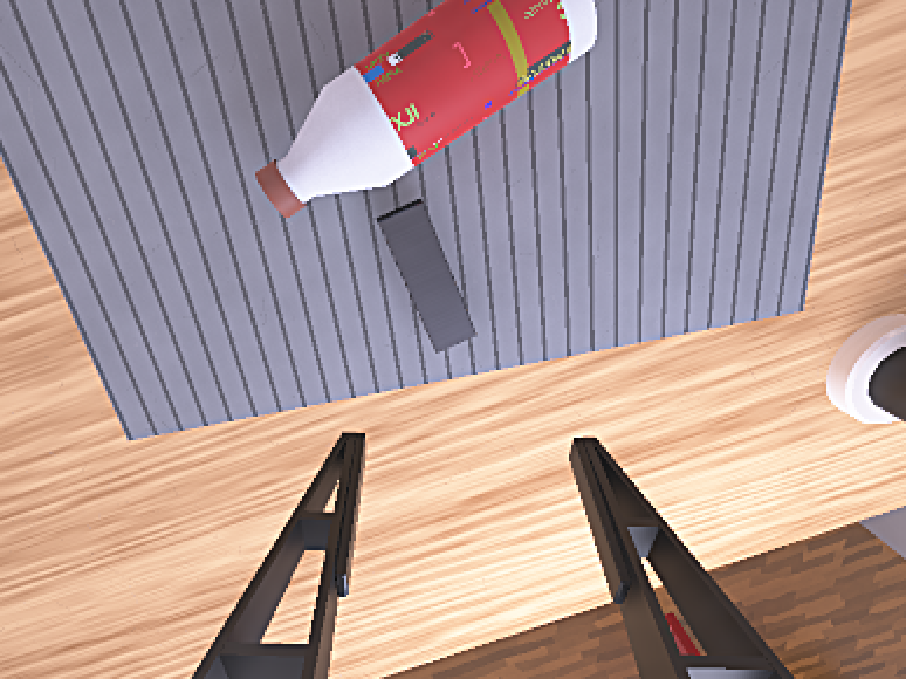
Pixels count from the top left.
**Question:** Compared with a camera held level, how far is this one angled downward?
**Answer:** approximately 65°

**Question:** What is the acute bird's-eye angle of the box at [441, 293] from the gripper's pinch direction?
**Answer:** approximately 66°

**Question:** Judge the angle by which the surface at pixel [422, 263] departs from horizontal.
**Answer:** approximately 0°

